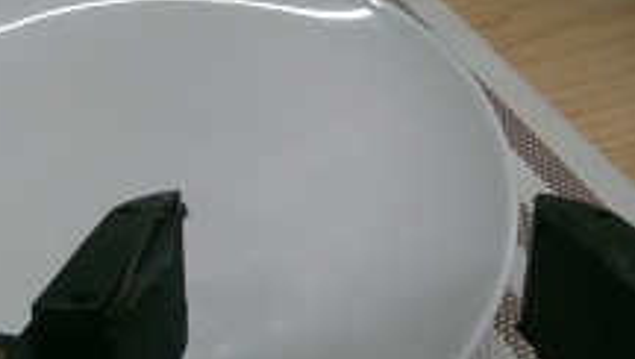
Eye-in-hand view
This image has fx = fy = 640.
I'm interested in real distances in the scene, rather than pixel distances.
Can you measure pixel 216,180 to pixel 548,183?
4.0 in
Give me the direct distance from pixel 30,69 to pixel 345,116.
4.1 in
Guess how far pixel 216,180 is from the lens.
7.2 in
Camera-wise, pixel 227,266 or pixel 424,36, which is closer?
pixel 227,266
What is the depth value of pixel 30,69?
8.1 in
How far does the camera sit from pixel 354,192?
7.2 in
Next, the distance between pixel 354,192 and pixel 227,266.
1.7 in
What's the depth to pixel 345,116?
8.0 in
